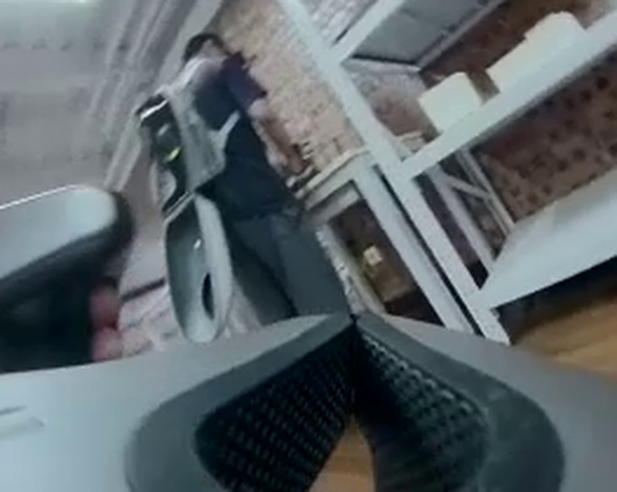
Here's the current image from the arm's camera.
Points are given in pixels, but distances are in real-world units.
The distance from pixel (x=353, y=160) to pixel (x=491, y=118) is 47 cm.
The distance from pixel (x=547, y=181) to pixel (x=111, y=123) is 353 cm.
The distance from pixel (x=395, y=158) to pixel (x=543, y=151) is 68 cm.
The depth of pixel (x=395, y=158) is 93 cm.
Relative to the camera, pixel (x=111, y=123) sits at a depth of 311 cm.
